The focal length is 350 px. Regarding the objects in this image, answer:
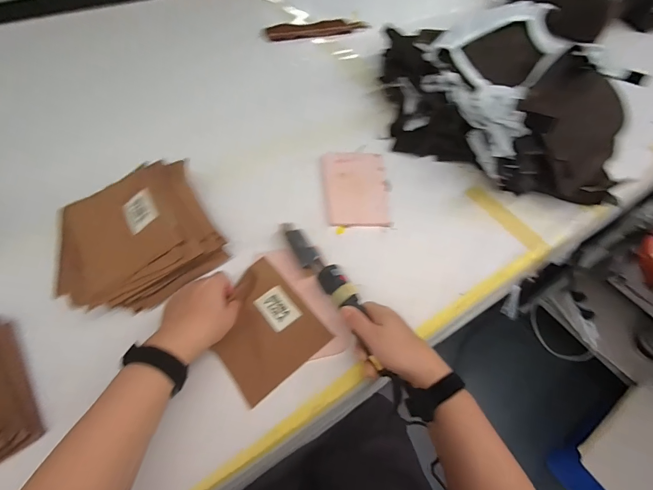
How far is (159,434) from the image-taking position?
1.319 ft

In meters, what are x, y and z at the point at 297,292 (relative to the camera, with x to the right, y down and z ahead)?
(-0.043, 0.069, 0.507)

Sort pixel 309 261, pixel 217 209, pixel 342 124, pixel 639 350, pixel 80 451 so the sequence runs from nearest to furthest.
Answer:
pixel 80 451, pixel 309 261, pixel 217 209, pixel 342 124, pixel 639 350

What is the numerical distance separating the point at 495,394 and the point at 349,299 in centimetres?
120.2

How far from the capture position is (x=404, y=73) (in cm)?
80.3

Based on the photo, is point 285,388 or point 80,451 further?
point 285,388

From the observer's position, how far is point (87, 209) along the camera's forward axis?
54.6 centimetres

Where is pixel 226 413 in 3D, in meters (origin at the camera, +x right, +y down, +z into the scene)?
(-0.123, 0.207, 0.426)

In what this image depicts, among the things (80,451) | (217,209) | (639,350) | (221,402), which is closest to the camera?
(80,451)

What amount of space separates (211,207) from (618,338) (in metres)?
1.38

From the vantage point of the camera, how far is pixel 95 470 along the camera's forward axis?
28.0 cm

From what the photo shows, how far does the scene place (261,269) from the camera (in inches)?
20.67

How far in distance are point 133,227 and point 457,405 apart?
1.532 feet

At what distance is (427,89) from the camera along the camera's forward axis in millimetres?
686

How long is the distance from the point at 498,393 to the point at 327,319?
1196 mm

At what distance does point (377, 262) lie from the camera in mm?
563

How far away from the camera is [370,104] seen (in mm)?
843

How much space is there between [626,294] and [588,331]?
179 millimetres

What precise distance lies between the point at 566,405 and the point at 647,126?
92.2cm

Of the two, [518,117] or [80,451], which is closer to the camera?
[80,451]

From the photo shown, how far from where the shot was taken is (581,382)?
1.17 meters

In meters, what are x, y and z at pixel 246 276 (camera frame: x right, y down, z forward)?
(-0.119, 0.048, 0.517)

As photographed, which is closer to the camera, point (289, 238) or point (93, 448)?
point (93, 448)
